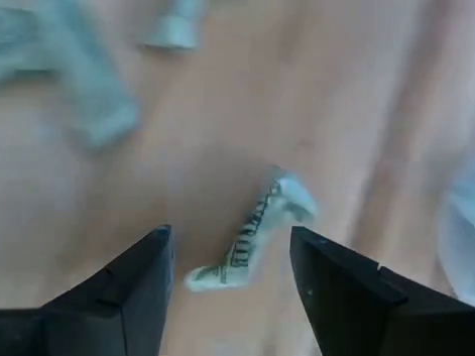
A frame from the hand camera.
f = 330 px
Compute the displacement from the fingertips to the white packet at x=285, y=206 in the end-effector frame. (Unit: centimetres)
Looks like 2.0 centimeters to the right, 0.4 centimeters up and 1.6 centimeters forward.

